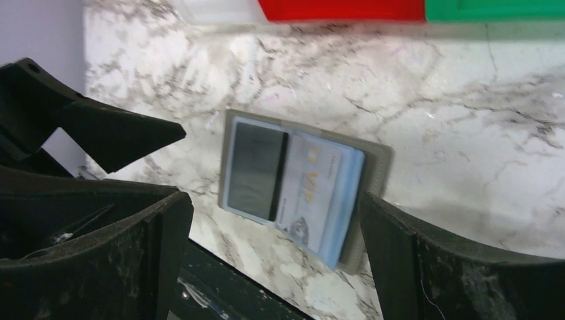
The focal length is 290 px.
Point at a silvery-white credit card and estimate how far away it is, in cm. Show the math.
Pixel: (314, 158)
Edge pixels: (295, 240), (317, 141)
Apparent size = √((317 - 295)² + (240 - 141)²) = 101 px
Actual size ≈ 8.8 cm
Depth = focal length × actual size / apparent size = 290 × 8.8 / 101 = 25.3 cm
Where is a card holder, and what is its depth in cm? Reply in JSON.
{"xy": [260, 191], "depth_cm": 26.9}
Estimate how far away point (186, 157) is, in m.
0.38
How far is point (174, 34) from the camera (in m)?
0.38
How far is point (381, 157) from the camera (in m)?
0.21
